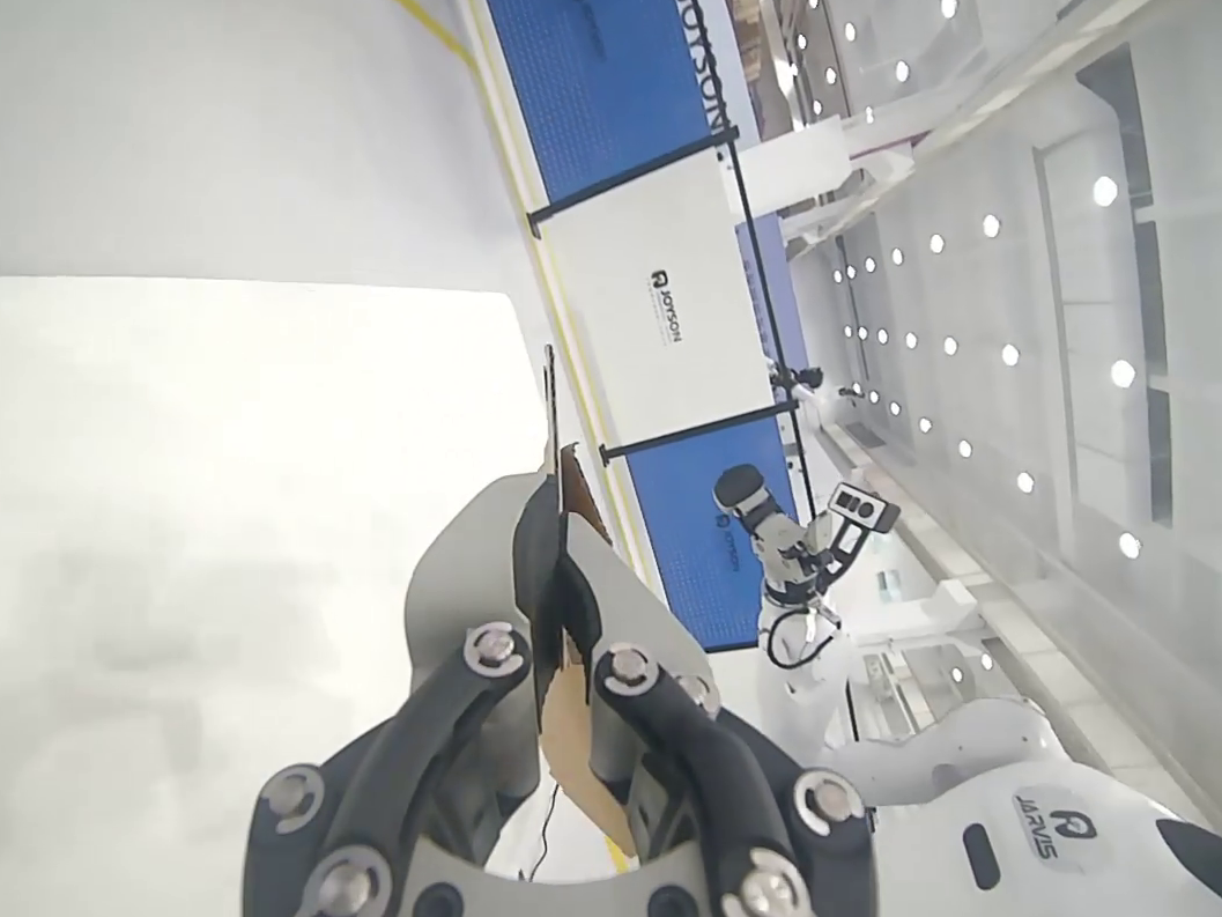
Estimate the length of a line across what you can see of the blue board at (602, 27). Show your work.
True span ≈ 91.5 cm
Endpoints: (505, 58), (675, 5)
Span in the image = sqrt((675 - 505)^2 + (58 - 5)^2) = 178 px
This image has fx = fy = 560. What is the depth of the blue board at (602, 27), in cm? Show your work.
Depth = focal length * true span / span in the image = 560 * 91.5 / 178 = 287.9 cm
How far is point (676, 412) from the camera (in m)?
3.263
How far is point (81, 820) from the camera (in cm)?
23.5
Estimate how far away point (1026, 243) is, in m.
5.064
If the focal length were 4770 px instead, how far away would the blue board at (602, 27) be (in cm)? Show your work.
Depth = focal length * true span / span in the image = 4770 * 91.5 / 178 = 2452.0 cm
